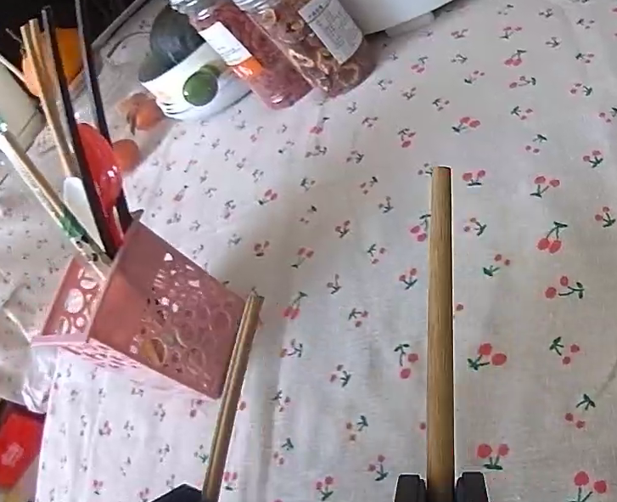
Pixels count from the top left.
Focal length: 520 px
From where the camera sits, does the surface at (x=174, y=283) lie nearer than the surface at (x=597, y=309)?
no
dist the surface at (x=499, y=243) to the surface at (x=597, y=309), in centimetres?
6.3 cm
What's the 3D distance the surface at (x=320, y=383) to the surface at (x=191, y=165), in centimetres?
29.3 cm
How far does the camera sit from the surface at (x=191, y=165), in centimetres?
48.6 cm
